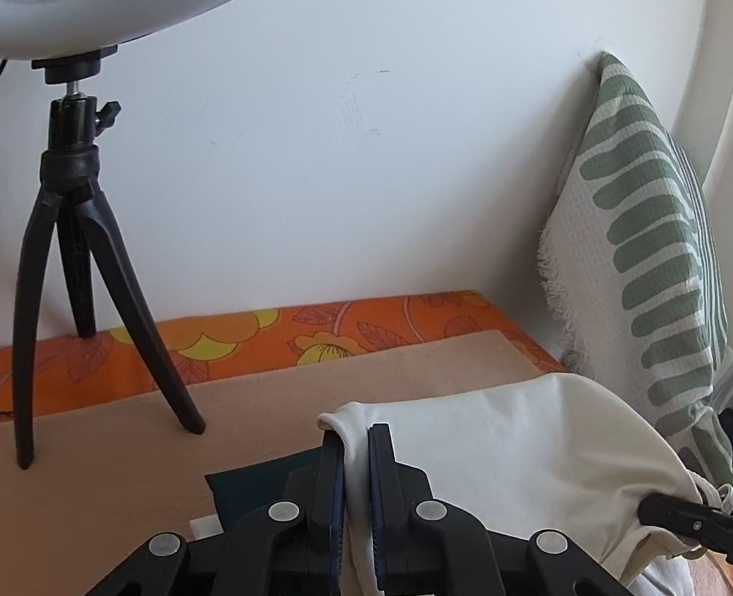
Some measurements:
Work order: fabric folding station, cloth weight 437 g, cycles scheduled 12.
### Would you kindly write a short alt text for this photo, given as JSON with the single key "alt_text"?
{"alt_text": "A black gripper holds the edge of a piece of fabric above a covered surface, with a small tripod on the left and a patterned cushion against the wall."}

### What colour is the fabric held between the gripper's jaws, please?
The fabric held between the jaws is cream or off-white.

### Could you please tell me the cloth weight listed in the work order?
437 g

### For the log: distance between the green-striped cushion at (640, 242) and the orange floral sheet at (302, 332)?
42.6 centimetres.

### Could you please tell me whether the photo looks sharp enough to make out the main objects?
Yes, the photo is reasonably sharp and the main objects are easy to make out.

